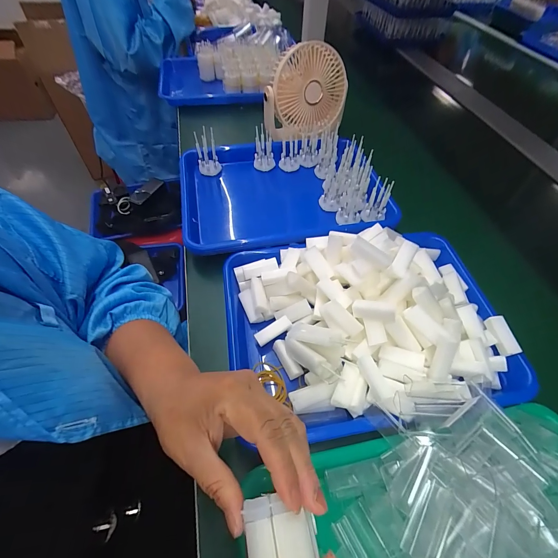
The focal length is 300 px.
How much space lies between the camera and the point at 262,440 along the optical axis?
0.167 metres

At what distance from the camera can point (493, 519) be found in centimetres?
22.6

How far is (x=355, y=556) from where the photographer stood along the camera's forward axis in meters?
0.240

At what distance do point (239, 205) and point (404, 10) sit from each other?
3.034 feet

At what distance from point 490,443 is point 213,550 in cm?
29.9

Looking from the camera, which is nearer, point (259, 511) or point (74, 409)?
point (259, 511)

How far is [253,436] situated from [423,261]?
0.316 metres

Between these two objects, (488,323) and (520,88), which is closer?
(488,323)

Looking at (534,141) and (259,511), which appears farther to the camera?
(534,141)

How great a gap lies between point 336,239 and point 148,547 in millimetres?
355

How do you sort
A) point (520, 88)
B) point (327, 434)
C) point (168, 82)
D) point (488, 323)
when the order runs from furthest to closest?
point (520, 88)
point (168, 82)
point (488, 323)
point (327, 434)

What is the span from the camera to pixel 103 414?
0.207 metres

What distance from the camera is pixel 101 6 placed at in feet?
2.364

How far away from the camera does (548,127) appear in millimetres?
1018

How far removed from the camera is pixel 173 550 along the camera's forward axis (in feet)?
0.812

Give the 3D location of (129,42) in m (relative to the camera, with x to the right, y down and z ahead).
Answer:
(-0.373, -0.593, 0.758)

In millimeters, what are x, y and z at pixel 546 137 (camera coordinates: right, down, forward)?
(932, -494, 1013)

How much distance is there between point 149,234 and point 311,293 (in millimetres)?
733

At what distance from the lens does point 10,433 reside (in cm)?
15.8

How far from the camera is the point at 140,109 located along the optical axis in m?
0.980

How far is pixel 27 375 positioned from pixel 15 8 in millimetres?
1846

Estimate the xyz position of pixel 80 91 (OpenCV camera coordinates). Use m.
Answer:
(-0.765, -0.726, 1.175)

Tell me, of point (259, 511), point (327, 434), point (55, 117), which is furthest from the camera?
point (55, 117)
